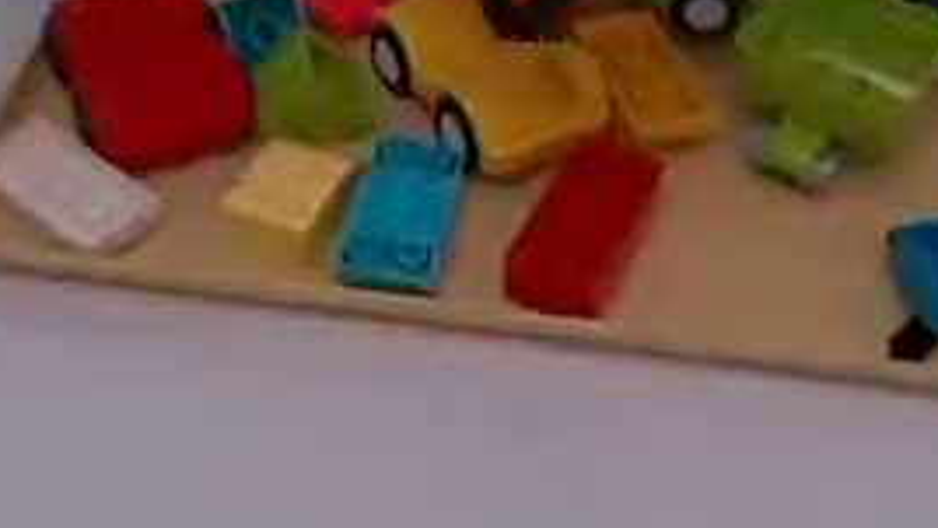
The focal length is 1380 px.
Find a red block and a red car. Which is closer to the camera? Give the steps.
Red block: at (572, 253), depth ≈ 44.1 cm
Red car: at (141, 61), depth ≈ 50.0 cm
Depths: 44.1 < 50.0
Answer: red block
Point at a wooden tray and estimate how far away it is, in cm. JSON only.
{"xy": [757, 274], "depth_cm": 46.3}
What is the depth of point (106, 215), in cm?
46.2
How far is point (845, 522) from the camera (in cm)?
39.6
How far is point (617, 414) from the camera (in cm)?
42.3
